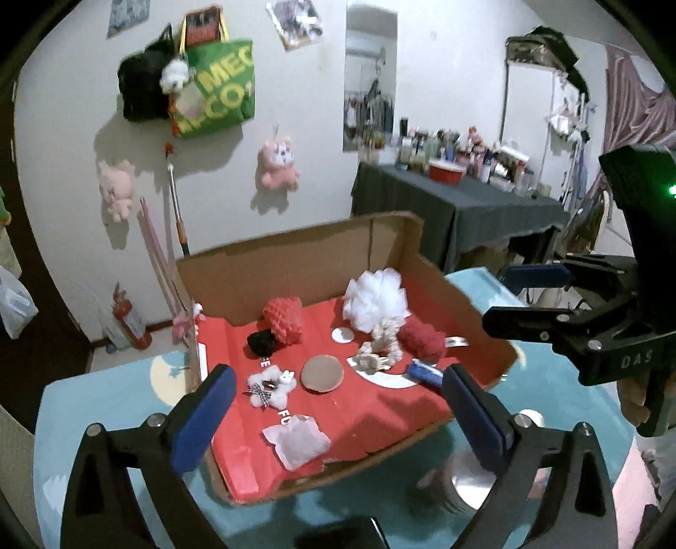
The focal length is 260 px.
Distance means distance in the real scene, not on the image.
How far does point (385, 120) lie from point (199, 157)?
93.3 centimetres

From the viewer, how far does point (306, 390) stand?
0.30m

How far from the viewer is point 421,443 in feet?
0.82

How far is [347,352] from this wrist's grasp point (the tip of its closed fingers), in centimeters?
22.4

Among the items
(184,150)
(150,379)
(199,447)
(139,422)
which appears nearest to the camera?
(199,447)

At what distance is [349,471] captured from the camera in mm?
195

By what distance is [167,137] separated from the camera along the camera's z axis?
76.6cm

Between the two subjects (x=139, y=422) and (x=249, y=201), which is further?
(x=249, y=201)

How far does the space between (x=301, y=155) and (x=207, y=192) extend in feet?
1.54

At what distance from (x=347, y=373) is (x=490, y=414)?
0.869ft

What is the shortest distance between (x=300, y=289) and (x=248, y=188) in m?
0.92

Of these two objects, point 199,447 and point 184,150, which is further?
point 184,150

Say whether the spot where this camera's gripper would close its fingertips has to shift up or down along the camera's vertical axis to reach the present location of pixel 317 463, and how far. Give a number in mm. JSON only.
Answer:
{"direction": "down", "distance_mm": 141}

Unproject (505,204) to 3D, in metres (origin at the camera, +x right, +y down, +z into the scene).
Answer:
(0.695, -0.370, 0.870)

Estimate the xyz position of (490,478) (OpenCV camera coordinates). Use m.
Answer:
(0.099, 0.121, 0.114)

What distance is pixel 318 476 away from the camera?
0.21 m

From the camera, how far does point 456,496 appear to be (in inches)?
4.40

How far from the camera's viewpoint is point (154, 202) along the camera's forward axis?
90.5cm

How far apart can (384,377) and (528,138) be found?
1.95m

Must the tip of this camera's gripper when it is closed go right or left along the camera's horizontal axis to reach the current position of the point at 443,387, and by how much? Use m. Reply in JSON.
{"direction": "right", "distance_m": 0.048}

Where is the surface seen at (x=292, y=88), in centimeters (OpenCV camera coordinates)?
(-20.3, -90.1, 86.7)

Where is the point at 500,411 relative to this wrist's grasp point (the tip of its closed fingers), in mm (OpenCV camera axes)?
(55, 5, -62)

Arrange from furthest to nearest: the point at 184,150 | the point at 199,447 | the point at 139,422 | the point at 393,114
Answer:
the point at 393,114, the point at 184,150, the point at 139,422, the point at 199,447

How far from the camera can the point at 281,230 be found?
4.236ft

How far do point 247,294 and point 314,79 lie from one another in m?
1.09

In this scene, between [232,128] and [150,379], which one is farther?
[232,128]

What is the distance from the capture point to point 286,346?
0.35m
